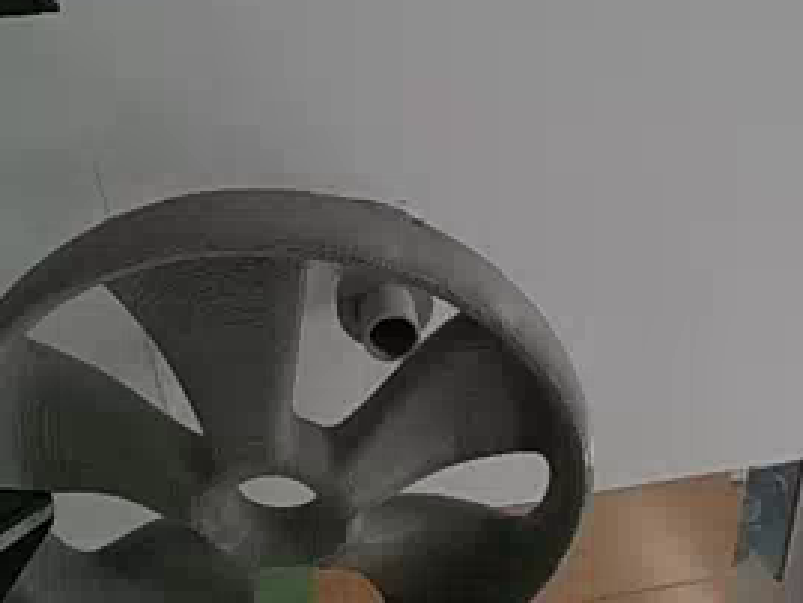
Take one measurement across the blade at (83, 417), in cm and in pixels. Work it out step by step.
Actual size ≈ 6.0 cm
Opposite edges: (71, 488), (92, 367)
Size in the image = √((92 - 71)² + (488 - 367)²) = 123 px
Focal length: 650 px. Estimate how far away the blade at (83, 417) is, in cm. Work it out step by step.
Distance from the camera = focal length · actual size / size in the image = 650 · 6.0 / 123 = 31.7 cm
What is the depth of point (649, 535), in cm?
128.9
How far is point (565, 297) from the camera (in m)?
0.553
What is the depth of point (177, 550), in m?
0.333
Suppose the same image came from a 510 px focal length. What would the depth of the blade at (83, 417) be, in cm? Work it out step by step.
Distance from the camera = focal length · actual size / size in the image = 510 · 6.0 / 123 = 24.9 cm
